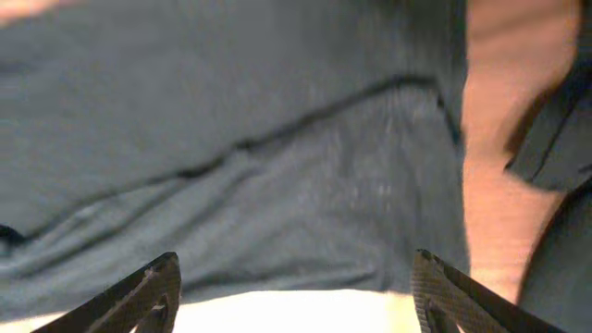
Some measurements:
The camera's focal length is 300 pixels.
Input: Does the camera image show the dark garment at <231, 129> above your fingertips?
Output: yes
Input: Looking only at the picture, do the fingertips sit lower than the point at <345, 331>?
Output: no
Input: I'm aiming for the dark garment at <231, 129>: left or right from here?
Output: left
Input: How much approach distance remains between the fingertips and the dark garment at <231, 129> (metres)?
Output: 0.137
